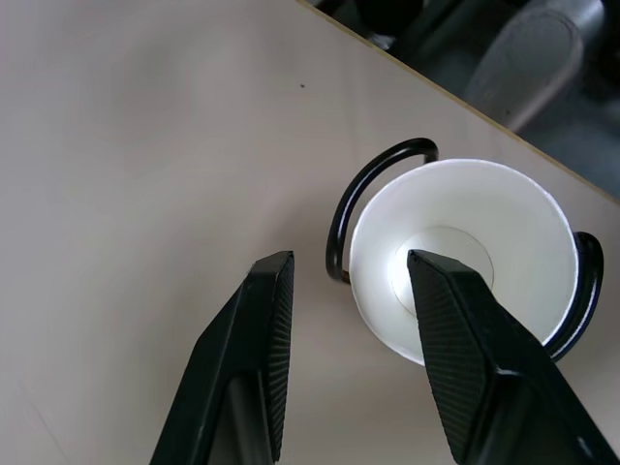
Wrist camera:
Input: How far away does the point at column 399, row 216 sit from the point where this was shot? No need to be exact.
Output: 18 centimeters
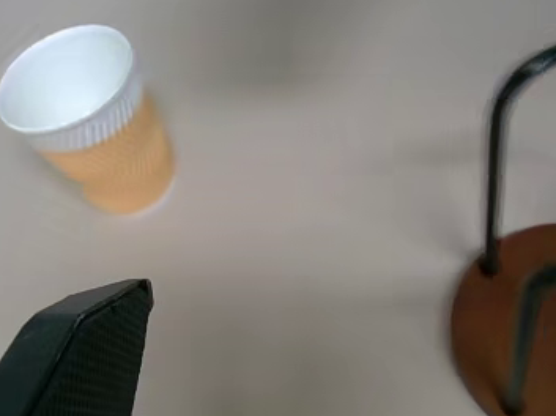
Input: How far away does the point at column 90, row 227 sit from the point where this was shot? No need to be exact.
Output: 36 centimeters
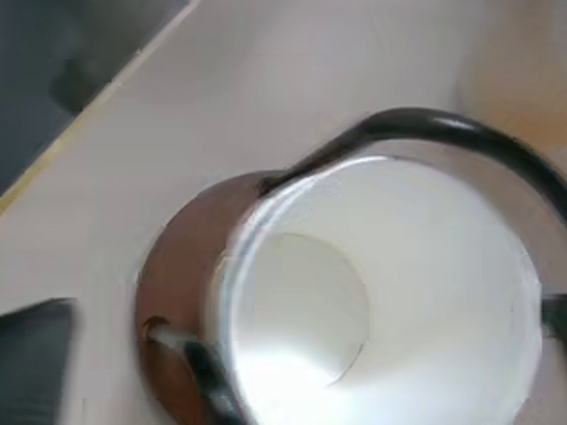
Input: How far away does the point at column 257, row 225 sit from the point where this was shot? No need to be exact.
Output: 16 centimeters
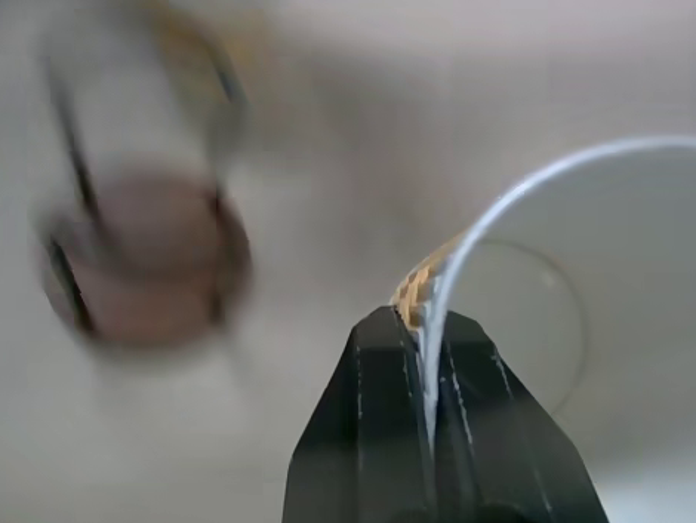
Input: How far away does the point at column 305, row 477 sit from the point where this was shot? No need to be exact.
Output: 6 centimeters
